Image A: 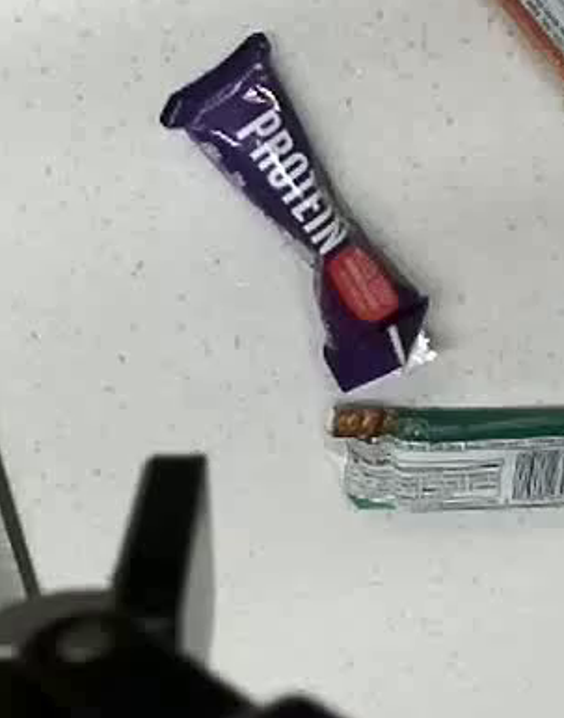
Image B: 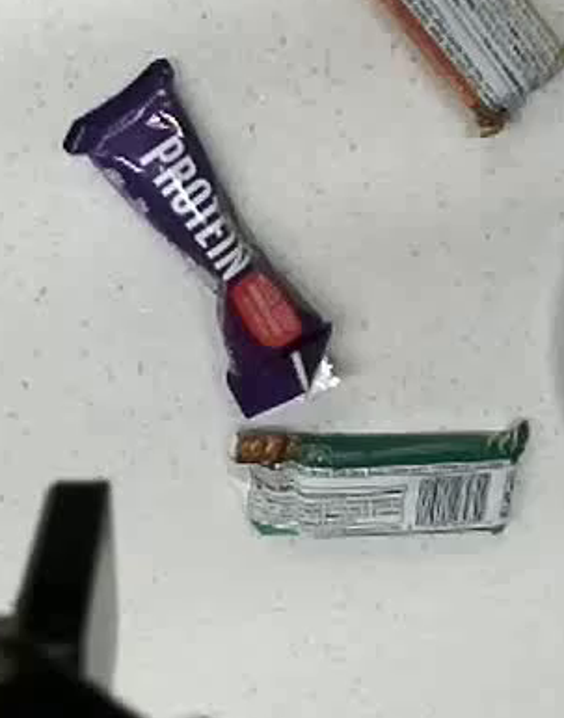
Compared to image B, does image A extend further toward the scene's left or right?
left
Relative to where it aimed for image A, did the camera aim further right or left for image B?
right
